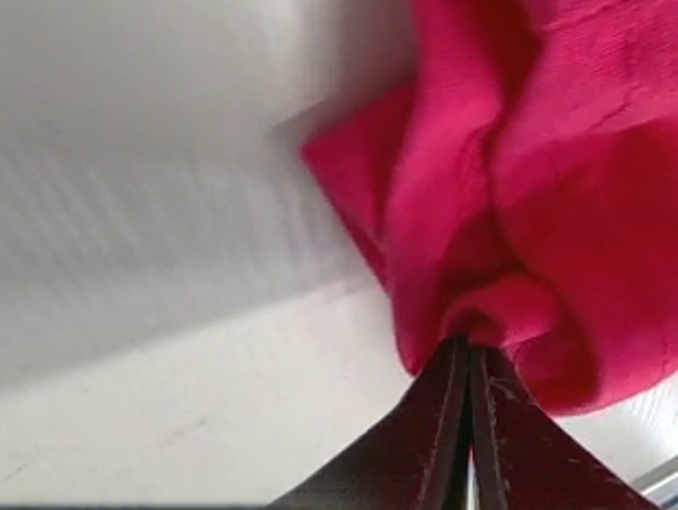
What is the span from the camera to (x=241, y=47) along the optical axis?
0.110 m

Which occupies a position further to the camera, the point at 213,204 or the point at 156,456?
the point at 156,456

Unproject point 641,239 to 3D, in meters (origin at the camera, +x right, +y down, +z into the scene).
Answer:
(0.052, -0.003, 0.143)

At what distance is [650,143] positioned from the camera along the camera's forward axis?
0.464ft

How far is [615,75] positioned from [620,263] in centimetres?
4.4

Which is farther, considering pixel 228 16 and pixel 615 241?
pixel 615 241

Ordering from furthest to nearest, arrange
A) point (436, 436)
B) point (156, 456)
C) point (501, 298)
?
point (156, 456) > point (501, 298) > point (436, 436)

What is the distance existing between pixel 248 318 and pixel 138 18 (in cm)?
6.9

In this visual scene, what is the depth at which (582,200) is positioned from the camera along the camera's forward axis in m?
0.142

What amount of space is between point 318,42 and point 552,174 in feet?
0.153

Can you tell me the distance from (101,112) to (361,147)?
0.115ft

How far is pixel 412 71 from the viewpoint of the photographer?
12.4cm

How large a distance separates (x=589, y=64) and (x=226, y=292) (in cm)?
7.3

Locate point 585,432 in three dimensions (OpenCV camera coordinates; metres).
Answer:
(0.092, 0.066, 0.311)

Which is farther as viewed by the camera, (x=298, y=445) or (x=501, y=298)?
(x=298, y=445)

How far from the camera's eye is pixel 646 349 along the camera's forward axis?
0.463ft

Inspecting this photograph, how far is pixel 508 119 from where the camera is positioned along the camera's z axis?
0.114 m

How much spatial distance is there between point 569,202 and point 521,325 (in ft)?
0.073

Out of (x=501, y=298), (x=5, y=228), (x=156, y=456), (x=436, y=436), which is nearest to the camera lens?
(x=436, y=436)

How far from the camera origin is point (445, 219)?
134mm

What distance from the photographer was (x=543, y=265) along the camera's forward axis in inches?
5.58

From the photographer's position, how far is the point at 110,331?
0.475ft

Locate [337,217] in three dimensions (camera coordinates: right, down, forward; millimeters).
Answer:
(0, -6, 145)
